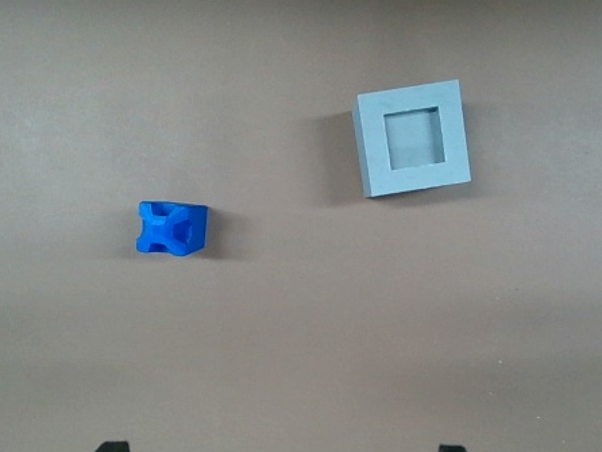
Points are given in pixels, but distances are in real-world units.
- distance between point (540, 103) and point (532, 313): 22.1 cm
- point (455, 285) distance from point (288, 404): 21.9 cm
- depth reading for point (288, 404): 54.7 cm
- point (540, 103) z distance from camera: 53.7 cm
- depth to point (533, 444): 54.0 cm
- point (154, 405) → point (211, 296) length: 13.4 cm
